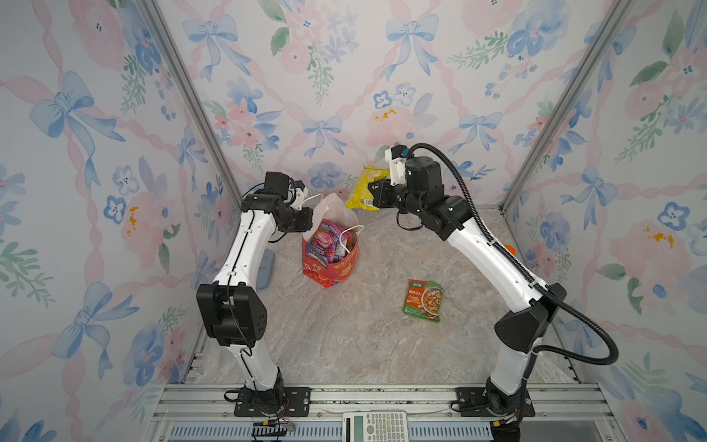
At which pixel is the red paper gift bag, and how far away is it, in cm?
(330, 249), 84.4 cm
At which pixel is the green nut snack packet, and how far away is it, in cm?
(424, 299), 94.2 cm
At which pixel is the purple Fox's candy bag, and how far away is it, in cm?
(332, 241), 85.2 cm
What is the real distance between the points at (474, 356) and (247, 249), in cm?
73.0
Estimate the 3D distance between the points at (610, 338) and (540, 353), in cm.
16.0
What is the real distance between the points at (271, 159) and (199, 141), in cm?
24.7
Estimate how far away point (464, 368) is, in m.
0.815
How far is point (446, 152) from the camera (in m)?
1.065
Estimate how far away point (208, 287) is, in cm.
46.9
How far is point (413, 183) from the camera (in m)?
0.559
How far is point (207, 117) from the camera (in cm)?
94.4
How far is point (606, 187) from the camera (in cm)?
76.4
